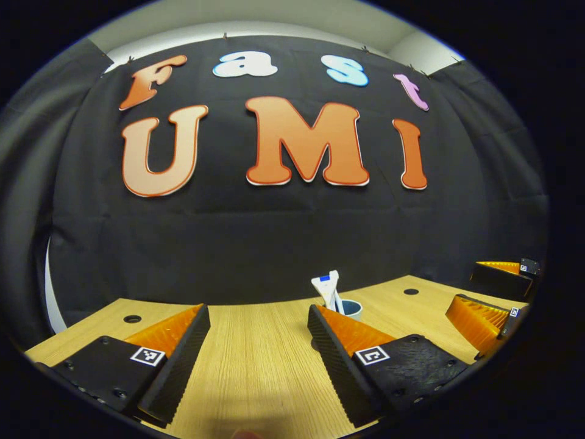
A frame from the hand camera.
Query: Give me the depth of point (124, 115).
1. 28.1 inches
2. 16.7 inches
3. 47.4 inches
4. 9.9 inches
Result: 2
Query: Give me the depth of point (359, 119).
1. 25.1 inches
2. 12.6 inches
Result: 1
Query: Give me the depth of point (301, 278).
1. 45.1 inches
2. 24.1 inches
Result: 2
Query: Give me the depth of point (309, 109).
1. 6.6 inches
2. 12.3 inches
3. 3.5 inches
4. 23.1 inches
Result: 4
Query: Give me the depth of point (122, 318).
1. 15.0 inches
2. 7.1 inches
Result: 1
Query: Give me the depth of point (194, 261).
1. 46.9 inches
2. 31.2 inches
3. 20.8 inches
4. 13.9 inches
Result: 3
